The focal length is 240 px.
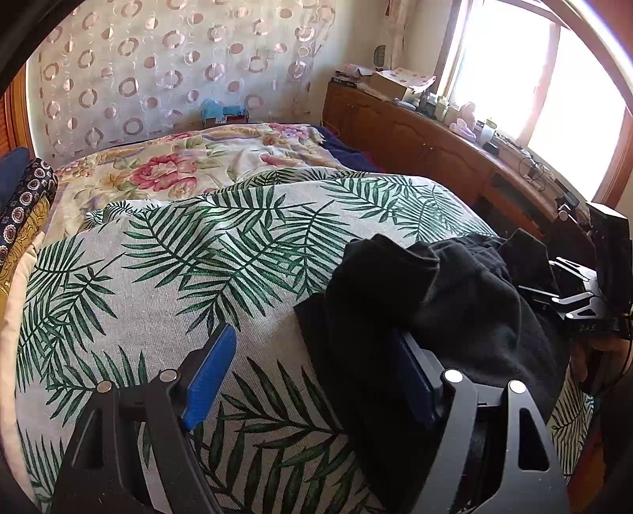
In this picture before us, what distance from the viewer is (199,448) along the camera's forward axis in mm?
84

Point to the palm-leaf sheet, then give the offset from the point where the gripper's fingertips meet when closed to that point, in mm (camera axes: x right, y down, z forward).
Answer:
[190,268], offset (-83, -33, 24)

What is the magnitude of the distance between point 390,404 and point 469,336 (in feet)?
0.188

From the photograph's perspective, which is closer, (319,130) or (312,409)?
(312,409)

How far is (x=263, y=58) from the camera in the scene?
1.215 m

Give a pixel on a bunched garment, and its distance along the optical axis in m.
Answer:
(454, 316), 0.116 m

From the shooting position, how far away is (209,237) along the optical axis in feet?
0.575

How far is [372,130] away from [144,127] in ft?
5.137

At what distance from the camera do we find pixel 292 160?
2.741 feet

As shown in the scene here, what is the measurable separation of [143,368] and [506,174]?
1.309 m

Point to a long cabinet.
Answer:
[427,146]

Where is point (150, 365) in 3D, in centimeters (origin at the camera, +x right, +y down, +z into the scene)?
(-8.8, 5.4, 10.5)

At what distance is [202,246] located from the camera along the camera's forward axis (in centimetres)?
17.0

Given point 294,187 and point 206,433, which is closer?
point 206,433

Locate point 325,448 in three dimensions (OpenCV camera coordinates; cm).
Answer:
(0.7, 8.9, 9.6)

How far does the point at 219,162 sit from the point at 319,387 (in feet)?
2.743

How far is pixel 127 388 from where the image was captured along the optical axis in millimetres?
61

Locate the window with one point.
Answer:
(534, 79)

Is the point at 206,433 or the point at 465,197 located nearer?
the point at 206,433

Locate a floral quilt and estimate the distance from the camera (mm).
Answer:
[169, 166], 709 mm

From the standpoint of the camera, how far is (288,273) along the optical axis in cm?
16.7

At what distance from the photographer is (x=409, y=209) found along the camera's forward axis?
25.4 centimetres
